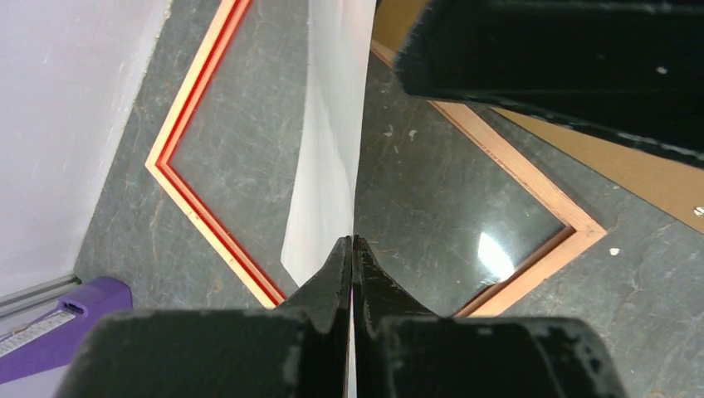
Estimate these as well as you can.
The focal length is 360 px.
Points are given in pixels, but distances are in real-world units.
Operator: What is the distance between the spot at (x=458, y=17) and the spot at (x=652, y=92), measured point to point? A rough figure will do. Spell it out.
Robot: Thirty-six millimetres
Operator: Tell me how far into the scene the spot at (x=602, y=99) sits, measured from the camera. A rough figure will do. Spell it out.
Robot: Sixty-six millimetres
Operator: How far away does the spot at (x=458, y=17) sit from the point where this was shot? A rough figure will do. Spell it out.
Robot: Sixty-nine millimetres
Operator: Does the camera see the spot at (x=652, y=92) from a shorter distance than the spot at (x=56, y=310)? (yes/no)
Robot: Yes
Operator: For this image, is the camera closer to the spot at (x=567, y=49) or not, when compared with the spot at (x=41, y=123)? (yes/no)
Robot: Yes
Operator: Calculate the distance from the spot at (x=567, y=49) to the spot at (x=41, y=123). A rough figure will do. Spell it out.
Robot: Five hundred ninety-nine millimetres
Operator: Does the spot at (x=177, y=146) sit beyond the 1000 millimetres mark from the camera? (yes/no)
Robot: No
